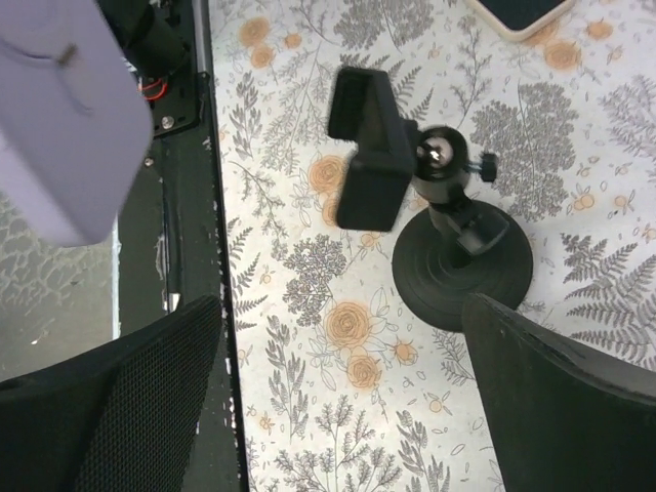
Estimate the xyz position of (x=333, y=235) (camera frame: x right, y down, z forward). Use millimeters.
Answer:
(6, -10, 414)

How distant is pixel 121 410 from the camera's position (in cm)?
8.6

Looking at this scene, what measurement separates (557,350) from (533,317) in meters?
0.274

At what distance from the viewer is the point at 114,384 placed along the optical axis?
83mm

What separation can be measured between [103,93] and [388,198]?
0.101 meters

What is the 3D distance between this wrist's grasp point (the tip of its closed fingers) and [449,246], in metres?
0.225

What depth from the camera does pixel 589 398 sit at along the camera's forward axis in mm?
72

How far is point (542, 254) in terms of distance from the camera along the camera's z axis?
1.152ft

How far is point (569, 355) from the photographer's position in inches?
3.53

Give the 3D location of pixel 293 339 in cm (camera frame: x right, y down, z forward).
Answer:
(-3.0, 8.4, 39.8)

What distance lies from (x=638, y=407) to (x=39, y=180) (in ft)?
0.435

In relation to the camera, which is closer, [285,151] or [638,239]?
[638,239]

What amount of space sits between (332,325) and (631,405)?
0.335 meters

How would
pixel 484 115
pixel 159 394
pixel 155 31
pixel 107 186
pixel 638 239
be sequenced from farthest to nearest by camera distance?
pixel 155 31, pixel 484 115, pixel 638 239, pixel 107 186, pixel 159 394

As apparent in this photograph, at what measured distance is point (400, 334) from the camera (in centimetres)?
37.0

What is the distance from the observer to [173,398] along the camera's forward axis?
110mm

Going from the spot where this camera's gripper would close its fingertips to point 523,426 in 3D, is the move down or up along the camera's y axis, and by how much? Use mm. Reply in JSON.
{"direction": "down", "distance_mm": 22}

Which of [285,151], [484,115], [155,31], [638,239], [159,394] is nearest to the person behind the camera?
[159,394]

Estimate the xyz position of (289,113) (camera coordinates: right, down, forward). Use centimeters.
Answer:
(-4.0, -13.9, 47.0)

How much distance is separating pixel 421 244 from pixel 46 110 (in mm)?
298

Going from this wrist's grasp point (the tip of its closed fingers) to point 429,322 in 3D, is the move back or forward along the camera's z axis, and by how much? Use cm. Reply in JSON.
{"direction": "forward", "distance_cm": 20.8}

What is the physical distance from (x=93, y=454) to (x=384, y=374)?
0.309m

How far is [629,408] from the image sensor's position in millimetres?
61

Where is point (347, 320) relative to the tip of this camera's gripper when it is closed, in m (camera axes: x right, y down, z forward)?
(0.013, 0.045, 0.238)

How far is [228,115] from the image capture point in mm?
495

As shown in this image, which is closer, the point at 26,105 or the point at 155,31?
the point at 26,105

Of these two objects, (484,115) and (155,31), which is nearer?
(484,115)
